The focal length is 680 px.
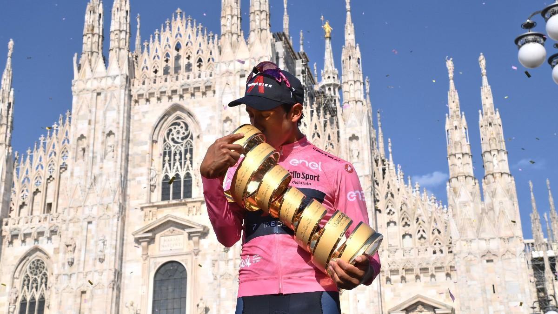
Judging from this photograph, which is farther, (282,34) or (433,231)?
(282,34)

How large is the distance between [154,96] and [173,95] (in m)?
0.66

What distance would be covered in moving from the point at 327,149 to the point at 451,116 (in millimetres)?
4049

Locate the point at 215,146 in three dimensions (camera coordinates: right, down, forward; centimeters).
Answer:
(-26, -4, 279)

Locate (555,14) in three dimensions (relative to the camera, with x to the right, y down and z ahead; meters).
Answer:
(2.78, -1.43, 6.80)

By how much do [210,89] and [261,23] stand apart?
2.73m

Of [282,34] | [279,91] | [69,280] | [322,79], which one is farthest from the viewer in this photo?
[322,79]

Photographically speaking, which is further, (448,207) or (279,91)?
(448,207)

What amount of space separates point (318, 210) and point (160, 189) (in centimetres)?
1908

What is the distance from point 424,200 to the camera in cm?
2088

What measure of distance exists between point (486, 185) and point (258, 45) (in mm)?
8262

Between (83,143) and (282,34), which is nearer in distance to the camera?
(83,143)

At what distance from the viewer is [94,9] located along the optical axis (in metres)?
23.5

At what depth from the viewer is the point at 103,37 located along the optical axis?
23516 millimetres

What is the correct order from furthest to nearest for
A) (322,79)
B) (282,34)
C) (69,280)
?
(322,79)
(282,34)
(69,280)

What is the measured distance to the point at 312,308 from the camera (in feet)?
9.00

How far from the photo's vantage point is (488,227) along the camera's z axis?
765 inches

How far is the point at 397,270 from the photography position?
65.5 feet

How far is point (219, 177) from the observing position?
9.68 feet

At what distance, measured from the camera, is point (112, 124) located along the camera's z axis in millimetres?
21672

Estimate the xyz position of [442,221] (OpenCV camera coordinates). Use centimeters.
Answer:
(497, 196, 2053)

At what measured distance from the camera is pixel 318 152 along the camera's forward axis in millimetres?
3213

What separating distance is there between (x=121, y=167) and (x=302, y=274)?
18.9m
